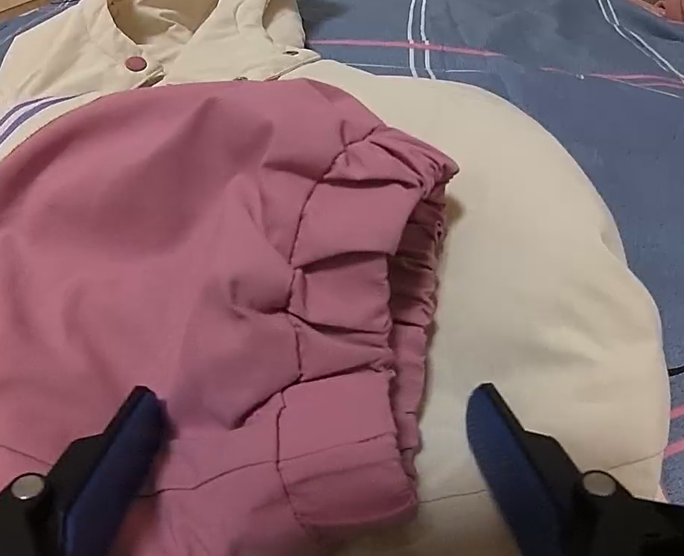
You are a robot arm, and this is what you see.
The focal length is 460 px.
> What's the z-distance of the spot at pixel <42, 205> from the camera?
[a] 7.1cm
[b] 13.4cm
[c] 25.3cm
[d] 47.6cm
[b] 13.4cm
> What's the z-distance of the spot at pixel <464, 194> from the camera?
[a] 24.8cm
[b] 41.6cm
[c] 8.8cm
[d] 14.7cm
[d] 14.7cm
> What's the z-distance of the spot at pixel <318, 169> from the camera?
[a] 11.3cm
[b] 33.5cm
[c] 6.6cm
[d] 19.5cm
[a] 11.3cm
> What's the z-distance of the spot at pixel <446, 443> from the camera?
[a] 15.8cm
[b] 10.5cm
[b] 10.5cm
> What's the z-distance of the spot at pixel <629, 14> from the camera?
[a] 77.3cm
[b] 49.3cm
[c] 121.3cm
[b] 49.3cm
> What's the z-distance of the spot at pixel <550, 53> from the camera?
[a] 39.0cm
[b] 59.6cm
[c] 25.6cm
[a] 39.0cm
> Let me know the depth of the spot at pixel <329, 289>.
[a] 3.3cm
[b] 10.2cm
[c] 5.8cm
[b] 10.2cm
